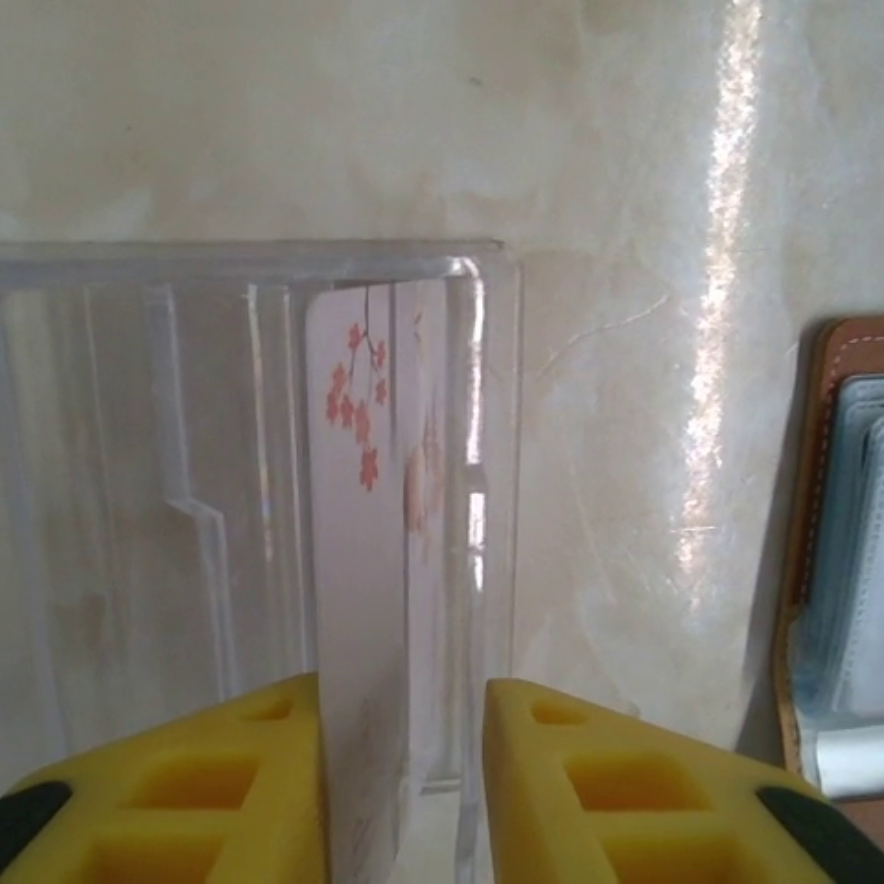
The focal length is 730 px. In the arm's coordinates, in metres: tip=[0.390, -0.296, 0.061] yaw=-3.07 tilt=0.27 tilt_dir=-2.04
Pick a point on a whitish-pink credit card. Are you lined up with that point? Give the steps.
Whitish-pink credit card: at (374, 553)
Going straight down, the gripper lands at: (411, 704)
Error right in the picture ≈ -0.004 m
Error up in the picture ≈ 0.023 m
Picture right, in the arm's axes = (cos(yaw), sin(yaw)) = (cos(-3.07), sin(-3.07)) = (-0.997, -0.072)
Picture up, in the arm's axes = (-sin(yaw), cos(yaw)) = (0.072, -0.997)
Move = error right * picture right + error up * picture up = -0.004 * (-0.997, -0.072) + 0.023 * (0.072, -0.997) = (0.006, -0.023) m
Target = tip + move = (0.390, -0.296) + (0.006, -0.023) = (0.396, -0.319) m
Distance to move = sqrt(0.006^2 + (-0.023)^2) = 0.024 m
Lined up (within 0.02 m)? 0.024 >= 0.02, so no
